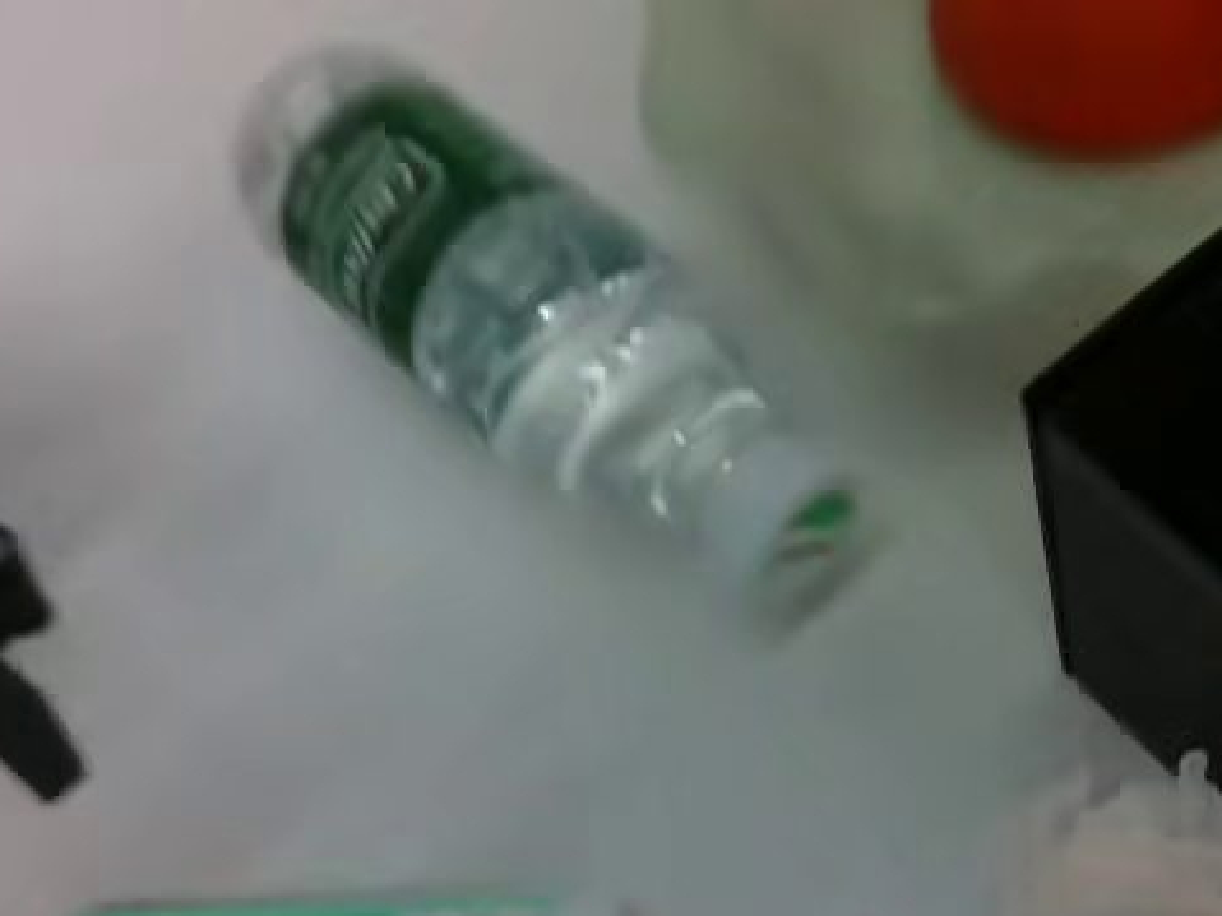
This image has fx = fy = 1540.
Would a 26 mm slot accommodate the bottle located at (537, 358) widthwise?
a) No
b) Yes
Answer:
a
